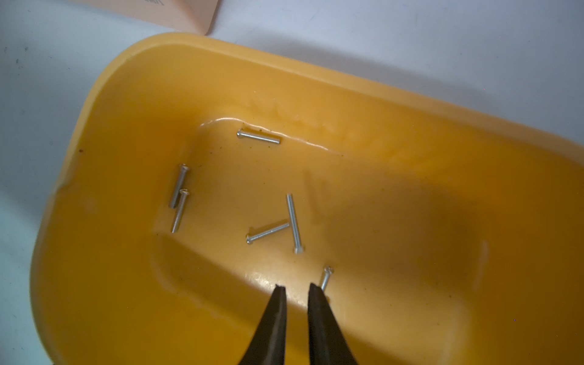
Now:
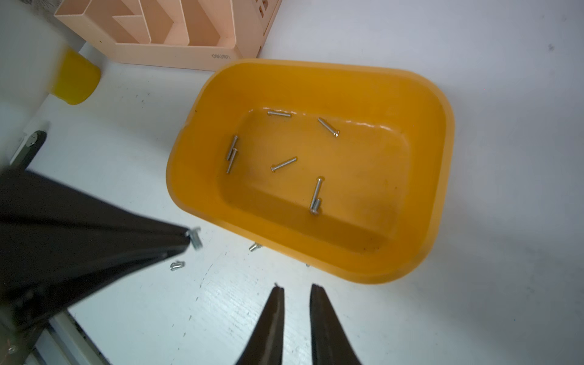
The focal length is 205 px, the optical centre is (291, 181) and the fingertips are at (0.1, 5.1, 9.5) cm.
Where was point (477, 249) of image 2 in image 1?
out of view
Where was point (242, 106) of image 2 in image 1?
[190, 113]
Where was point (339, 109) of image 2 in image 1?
[368, 147]
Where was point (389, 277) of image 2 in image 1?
out of view
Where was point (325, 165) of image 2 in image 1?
[339, 242]
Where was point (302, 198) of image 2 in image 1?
[298, 294]
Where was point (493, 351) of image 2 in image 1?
out of view
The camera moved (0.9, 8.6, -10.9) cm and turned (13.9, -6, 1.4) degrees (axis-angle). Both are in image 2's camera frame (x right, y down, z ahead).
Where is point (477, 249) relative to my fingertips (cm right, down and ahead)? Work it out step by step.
Match in image 1: out of view, so can't triangulate
Depth by eye ≈ 17.8 cm
Right of the camera ≈ 16.2 cm
Down from the camera ≈ 5.5 cm
Offset = (right, down, depth) - fingertips = (16.2, 5.5, 17.8) - (0.1, 5.1, 9.5) = (16.1, 0.4, 8.3) cm
Is that point where the fingertips would close? no
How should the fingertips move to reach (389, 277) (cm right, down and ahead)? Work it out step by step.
Match in image 1: out of view, so can't triangulate
Depth by eye ≈ 13.3 cm
Right of the camera ≈ 6.3 cm
Down from the camera ≈ 5.8 cm
Offset = (right, down, depth) - fingertips = (6.3, 5.8, 13.3) - (0.1, 5.1, 9.5) = (6.2, 0.7, 3.8) cm
Is that point where the fingertips would close? no
